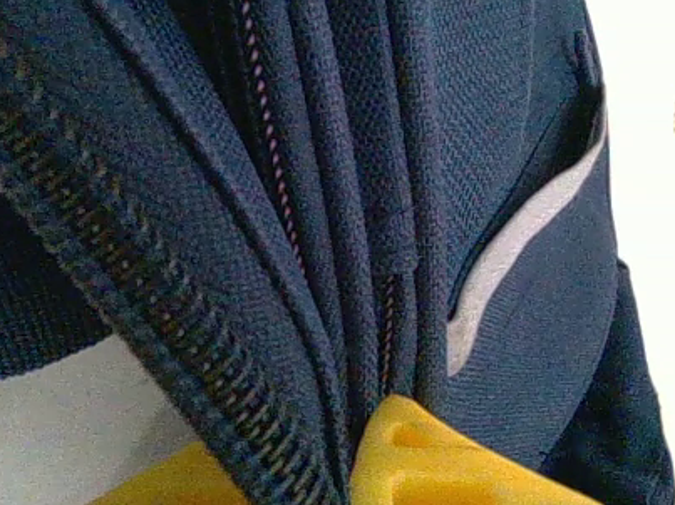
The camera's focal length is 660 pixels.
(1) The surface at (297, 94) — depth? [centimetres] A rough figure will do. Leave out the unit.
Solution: 7
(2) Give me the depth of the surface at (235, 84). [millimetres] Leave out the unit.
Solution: 64
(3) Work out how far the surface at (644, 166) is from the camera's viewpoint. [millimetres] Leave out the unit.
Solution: 607
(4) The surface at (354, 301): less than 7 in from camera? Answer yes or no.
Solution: yes
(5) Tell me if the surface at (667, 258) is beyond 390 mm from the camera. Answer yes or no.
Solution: yes
